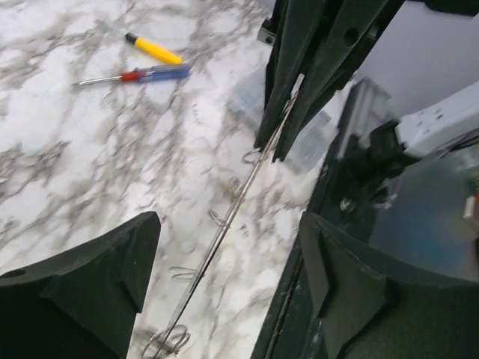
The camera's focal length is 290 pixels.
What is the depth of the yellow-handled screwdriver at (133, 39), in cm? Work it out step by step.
Actual size ~ 15.5 cm
Edge pixels: (96, 20), (179, 63)
Size in pixels = sqrt((179 - 96)**2 + (63 - 20)**2) = 93 px
Depth = focal length * actual size / size in pixels = 290 * 15.5 / 93 = 48.3 cm
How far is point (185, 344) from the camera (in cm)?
38.1
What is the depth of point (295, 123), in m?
0.181
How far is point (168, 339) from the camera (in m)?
0.374
